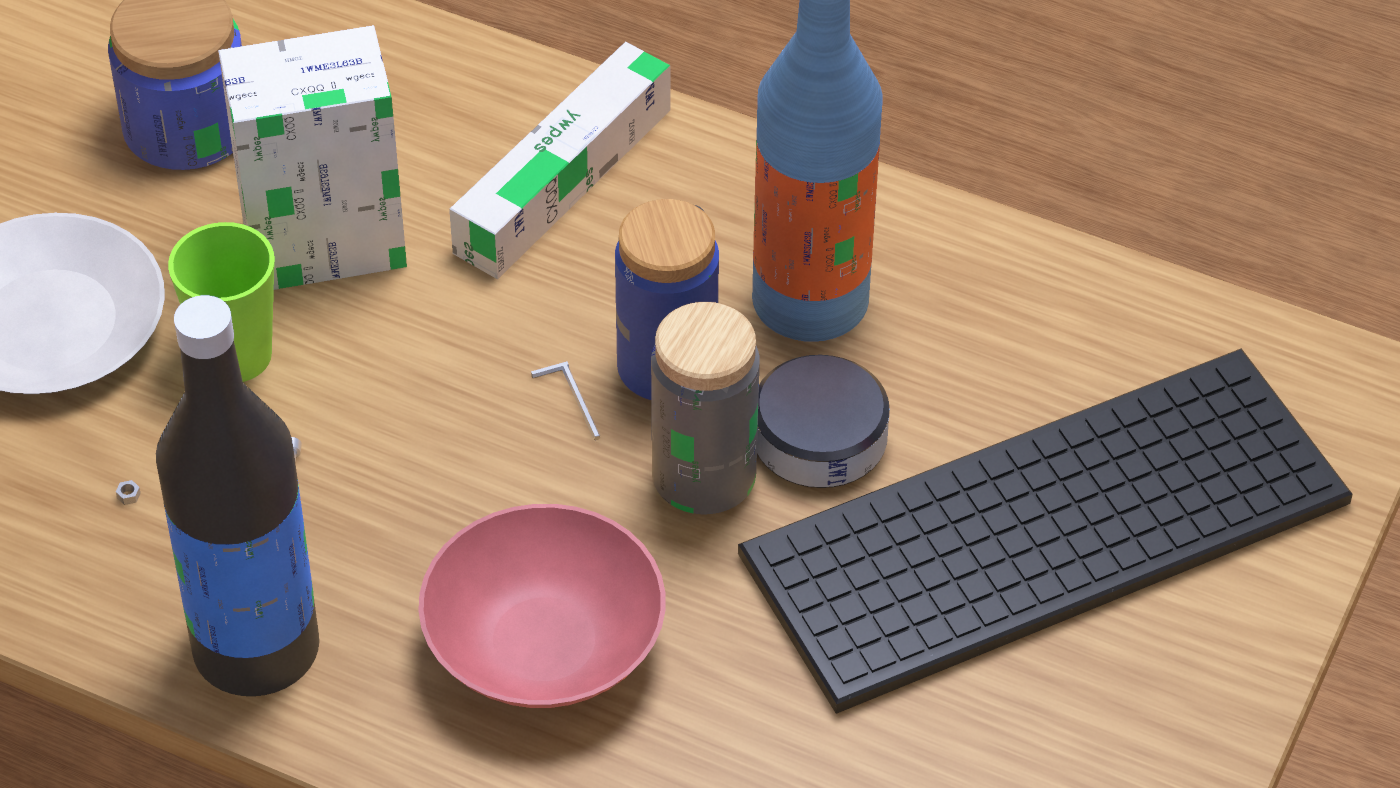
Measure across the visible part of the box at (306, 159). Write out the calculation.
Real size: about 10.0 cm
Edge pixels: (236, 170), (395, 147)
Size in the image = sqrt((395 - 236)^2 + (170 - 147)^2) = 161 px
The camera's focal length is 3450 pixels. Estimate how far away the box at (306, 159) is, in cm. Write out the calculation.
Depth = focal length * real size / size in the image = 3450 * 10.0 / 161 = 214.3 cm
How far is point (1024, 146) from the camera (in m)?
3.28
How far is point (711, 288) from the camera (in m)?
2.11
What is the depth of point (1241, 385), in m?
2.17
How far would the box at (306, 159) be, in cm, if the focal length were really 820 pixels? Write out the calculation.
Depth = focal length * real size / size in the image = 820 * 10.0 / 161 = 50.9 cm
